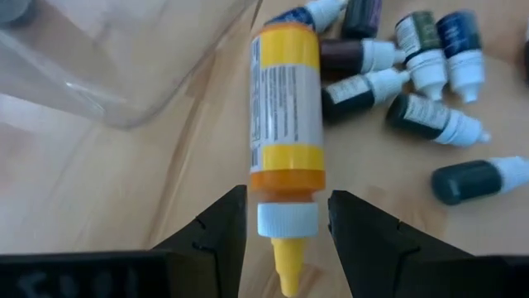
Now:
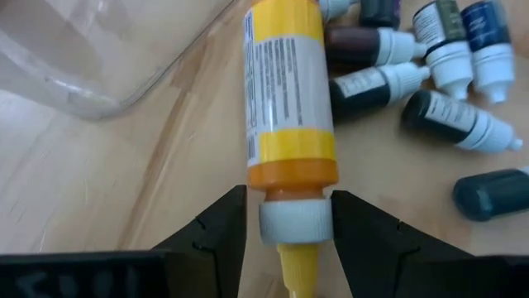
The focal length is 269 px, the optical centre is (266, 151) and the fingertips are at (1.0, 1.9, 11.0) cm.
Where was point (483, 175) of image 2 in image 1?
[456, 165]
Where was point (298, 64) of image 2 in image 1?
[297, 90]
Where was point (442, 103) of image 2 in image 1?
[419, 105]
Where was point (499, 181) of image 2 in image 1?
[468, 171]
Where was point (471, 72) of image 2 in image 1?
[445, 76]
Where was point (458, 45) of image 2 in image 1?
[433, 53]
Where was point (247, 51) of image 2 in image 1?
[254, 73]
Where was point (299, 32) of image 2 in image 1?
[299, 61]
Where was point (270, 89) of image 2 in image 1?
[273, 110]
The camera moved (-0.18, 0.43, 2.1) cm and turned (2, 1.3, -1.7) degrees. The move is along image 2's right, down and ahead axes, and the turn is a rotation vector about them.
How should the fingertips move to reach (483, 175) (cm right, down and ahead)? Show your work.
In image 1: (456, 165)
Lens distortion: small
Without the rotation = (456, 165) rotated by (-2, -1.3, 1.7) degrees = (447, 180)
Shift in x = 447 - 483 = -36 px
Pixels from centre = 447 - 266 = 181 px
Depth = (focal length × move right - pixels from centre × move ahead) / shift = (269 × (-0.18) - 181 × 2.1) / (-36) = (-48.42 - 380.1) / (-36) = -428.52 / (-36) = 11.9 cm
Right of the camera ≈ 9.8 cm
Down from the camera ≈ 1.0 cm
From the fingertips = (right, down, depth) - fingertips = (9.8, 1.0, 11.9) - (1.0, 1.9, 11.0) = (8.8, -0.9, 0.9) cm
Is that point where the fingertips would close? no
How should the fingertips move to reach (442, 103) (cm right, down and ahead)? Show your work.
In image 1: (419, 105)
Lens distortion: small
Without the rotation = (419, 105) rotated by (-2, -1.3, 1.7) degrees = (411, 120)
Shift in x = 411 - 442 = -31 px
Pixels from centre = 411 - 266 = 145 px
Depth = (focal length × move right - pixels from centre × move ahead) / shift = (269 × (-0.18) - 145 × 2.1) / (-31) = (-48.42 - 304.5) / (-31) = -352.92 / (-31) = 11.4 cm
Right of the camera ≈ 7.6 cm
Down from the camera ≈ -2.1 cm
From the fingertips = (right, down, depth) - fingertips = (7.6, -2.1, 11.4) - (1.0, 1.9, 11.0) = (6.6, -4.0, 0.4) cm
Is that point where the fingertips would close? no
